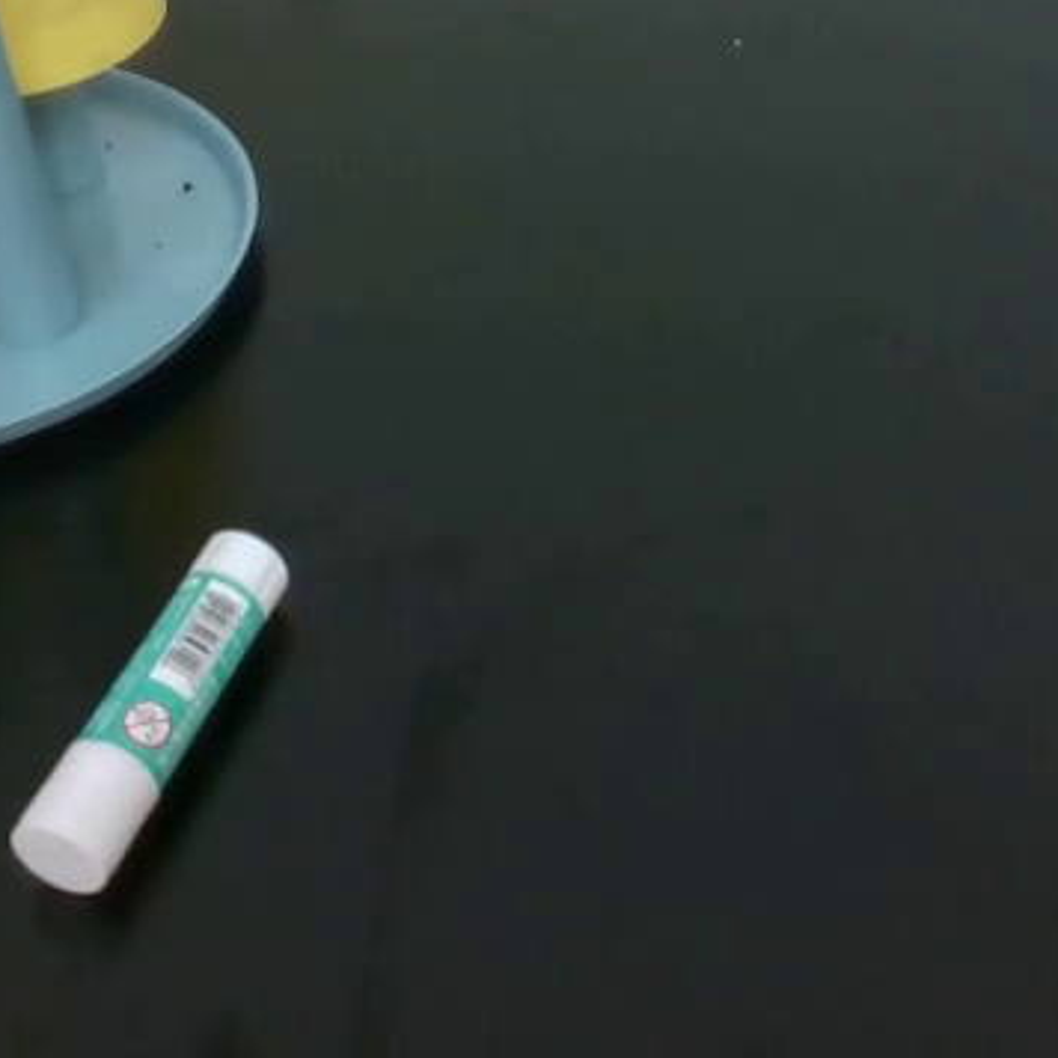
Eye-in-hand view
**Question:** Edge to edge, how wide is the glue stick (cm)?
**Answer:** Around 1.8 cm.

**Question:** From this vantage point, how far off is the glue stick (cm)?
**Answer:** Around 32.7 cm.

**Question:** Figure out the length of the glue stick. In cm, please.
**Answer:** Around 8.4 cm.

